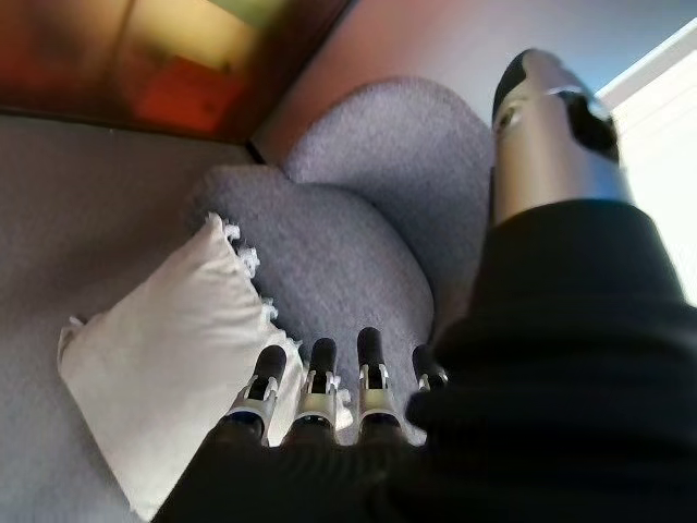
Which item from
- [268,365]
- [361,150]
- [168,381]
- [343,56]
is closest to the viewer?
[268,365]

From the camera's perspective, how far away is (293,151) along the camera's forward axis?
0.679 m

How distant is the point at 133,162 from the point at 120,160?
3.1 cm

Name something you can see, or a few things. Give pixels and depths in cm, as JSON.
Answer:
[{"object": "cushion", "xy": [173, 355], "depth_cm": 47.0}]

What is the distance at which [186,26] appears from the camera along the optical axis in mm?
841

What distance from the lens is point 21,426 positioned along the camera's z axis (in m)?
0.492

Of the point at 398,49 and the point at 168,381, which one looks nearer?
the point at 168,381

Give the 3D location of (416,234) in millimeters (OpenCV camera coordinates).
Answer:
(212, -104, 1011)

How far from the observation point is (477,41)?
3.138 feet

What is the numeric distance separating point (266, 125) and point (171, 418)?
3.798 ft

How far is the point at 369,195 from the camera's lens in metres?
0.960

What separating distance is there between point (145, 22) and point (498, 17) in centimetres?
90.3

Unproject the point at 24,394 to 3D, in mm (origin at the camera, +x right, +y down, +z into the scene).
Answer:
(-496, 193, 515)

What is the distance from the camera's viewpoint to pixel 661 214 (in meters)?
1.367

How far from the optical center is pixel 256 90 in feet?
3.813

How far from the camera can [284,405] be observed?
47.3cm

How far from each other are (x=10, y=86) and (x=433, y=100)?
95.0 cm
